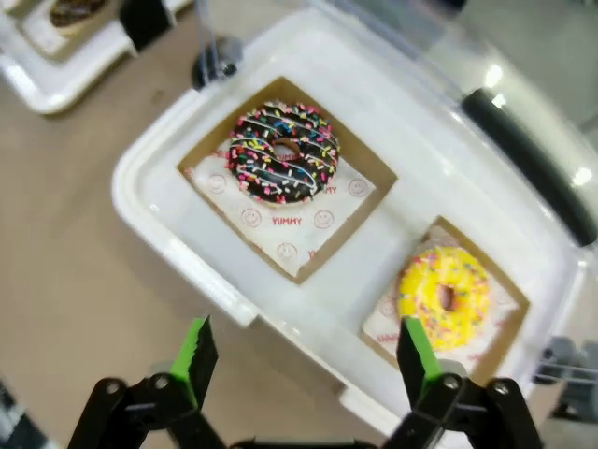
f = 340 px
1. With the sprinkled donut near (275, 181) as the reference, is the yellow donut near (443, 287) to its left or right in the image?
right
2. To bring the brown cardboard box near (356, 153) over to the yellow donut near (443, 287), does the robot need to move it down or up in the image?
down
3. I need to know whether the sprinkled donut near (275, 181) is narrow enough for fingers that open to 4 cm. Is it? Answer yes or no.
no
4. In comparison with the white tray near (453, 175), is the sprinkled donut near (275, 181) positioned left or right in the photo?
left
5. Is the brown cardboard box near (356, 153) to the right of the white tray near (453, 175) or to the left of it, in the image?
left
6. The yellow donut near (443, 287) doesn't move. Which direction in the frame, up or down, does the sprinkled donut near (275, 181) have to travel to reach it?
down
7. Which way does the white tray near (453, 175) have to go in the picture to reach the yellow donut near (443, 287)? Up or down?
down
